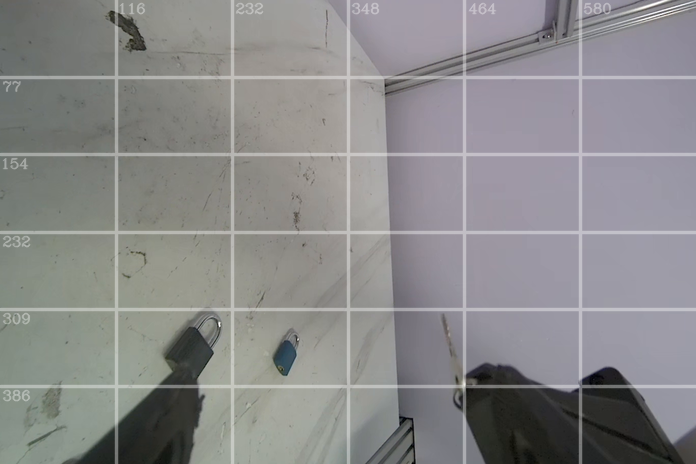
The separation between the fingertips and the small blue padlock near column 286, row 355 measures 31.9 centimeters.
